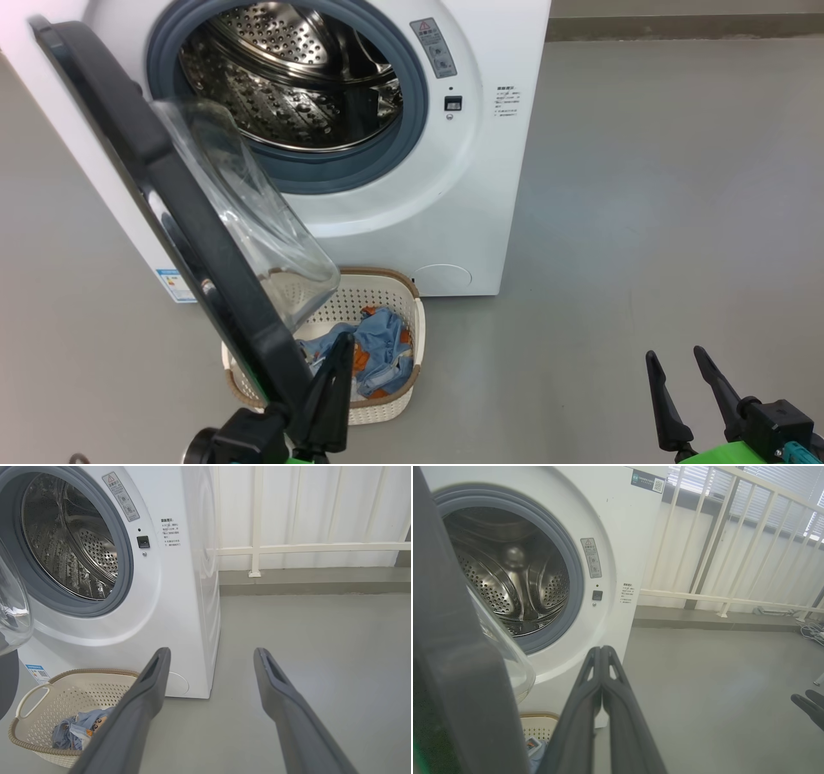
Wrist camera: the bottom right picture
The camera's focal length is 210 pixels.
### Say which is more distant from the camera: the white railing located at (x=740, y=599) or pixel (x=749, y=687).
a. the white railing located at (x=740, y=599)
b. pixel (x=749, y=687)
a

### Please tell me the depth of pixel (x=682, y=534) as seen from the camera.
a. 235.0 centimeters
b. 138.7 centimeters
b

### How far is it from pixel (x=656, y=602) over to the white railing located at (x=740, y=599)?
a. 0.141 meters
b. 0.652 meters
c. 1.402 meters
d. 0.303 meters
b

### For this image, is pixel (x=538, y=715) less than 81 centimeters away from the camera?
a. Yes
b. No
a

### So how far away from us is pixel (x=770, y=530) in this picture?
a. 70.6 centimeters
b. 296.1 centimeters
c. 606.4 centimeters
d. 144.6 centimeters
d

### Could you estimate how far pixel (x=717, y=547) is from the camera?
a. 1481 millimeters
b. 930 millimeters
a

